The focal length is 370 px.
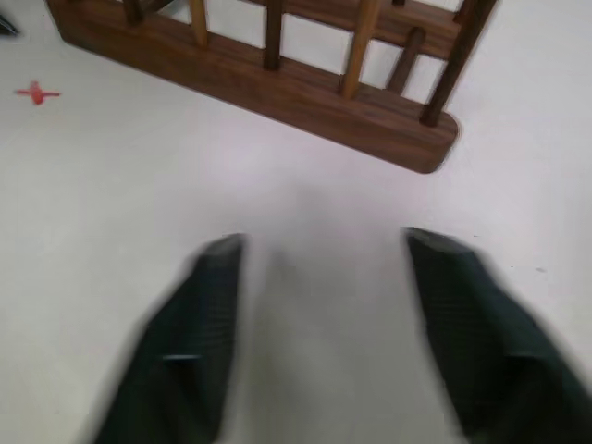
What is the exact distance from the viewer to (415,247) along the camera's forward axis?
0.10 metres

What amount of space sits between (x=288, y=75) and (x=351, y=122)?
0.121ft

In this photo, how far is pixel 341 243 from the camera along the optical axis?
139 millimetres

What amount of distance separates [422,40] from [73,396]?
235mm

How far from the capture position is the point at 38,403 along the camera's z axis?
10.5cm

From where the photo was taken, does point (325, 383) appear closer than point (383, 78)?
Yes

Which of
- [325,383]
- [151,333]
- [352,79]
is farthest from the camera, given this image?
[352,79]

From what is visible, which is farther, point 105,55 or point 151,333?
point 105,55

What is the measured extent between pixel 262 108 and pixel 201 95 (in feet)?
0.11

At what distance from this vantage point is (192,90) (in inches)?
7.37

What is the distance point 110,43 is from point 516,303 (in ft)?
0.68

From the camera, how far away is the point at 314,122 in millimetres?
172

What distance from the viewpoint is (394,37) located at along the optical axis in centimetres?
22.3

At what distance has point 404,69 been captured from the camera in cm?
18.8

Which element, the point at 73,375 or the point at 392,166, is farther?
the point at 392,166

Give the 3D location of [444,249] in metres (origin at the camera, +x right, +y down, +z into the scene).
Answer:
(0.035, 0.006, 0.083)

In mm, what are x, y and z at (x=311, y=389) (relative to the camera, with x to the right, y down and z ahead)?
(6, 48, 103)

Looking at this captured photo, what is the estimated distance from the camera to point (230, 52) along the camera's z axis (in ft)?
0.57

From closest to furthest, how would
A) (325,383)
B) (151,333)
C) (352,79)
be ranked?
(151,333) → (325,383) → (352,79)

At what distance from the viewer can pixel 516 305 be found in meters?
0.07

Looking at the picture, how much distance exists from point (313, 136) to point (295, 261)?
0.07 meters

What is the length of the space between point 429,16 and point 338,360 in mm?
207

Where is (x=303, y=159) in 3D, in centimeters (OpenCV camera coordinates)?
(0.6, -2.8, 16.7)
